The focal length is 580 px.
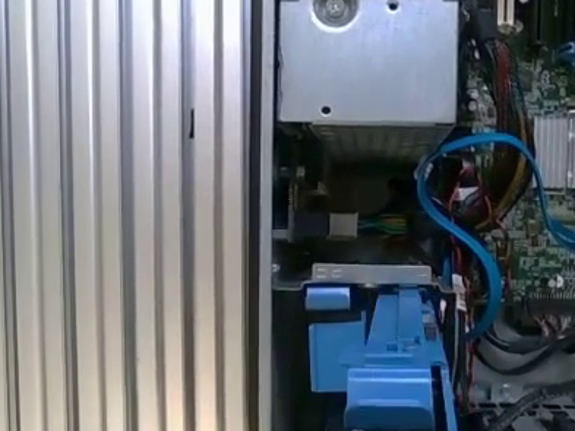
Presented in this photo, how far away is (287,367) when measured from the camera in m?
0.227

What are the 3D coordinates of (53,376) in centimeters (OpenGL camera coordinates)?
(-14.8, -10.3, -38.0)

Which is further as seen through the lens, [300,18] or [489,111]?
[489,111]

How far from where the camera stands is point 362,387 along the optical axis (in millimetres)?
115

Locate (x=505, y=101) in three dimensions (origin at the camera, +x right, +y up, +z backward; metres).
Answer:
(0.104, 0.055, -0.270)

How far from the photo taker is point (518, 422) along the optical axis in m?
0.300

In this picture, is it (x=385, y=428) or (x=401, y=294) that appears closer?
(x=385, y=428)

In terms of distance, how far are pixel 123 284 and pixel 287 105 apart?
216 millimetres

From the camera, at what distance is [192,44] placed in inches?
14.87

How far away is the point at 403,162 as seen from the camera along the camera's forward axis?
12.19 inches

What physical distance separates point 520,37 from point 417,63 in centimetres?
16.9

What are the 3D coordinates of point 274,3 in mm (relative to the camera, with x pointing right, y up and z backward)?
(-4, 72, -204)

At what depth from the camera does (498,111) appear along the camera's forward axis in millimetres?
273

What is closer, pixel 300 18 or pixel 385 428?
pixel 385 428

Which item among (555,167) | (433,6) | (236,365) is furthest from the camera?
(236,365)

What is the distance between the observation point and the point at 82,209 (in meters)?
0.381

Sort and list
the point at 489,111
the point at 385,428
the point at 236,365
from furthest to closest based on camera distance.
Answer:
the point at 236,365, the point at 489,111, the point at 385,428

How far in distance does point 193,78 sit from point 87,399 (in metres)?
0.214

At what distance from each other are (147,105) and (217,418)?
202 millimetres

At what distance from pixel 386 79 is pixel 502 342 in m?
0.203

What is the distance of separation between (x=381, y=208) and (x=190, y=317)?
13.9 centimetres

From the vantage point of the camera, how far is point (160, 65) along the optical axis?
1.246 feet

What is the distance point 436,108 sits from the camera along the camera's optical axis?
20.0 cm
